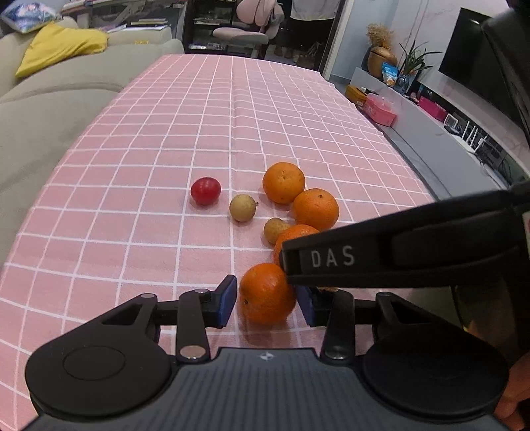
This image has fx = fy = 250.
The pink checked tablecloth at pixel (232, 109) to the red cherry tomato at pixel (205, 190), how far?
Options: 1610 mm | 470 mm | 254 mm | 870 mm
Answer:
254 mm
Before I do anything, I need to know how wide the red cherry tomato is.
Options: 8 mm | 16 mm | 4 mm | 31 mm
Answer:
31 mm
